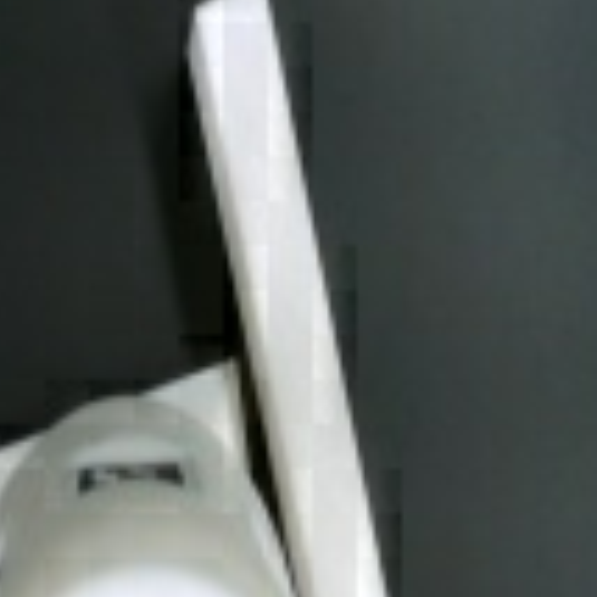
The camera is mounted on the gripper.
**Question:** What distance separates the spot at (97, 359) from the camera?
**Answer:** 26.8cm

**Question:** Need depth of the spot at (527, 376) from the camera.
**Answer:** 29.6cm

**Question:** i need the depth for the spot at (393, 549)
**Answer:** 28.5cm

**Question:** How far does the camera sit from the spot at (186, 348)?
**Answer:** 27.4cm

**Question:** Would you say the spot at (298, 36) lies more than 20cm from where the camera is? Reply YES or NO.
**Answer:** YES

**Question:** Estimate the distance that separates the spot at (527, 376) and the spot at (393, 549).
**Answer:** 5.5cm

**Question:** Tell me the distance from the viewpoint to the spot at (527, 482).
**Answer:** 29.5cm

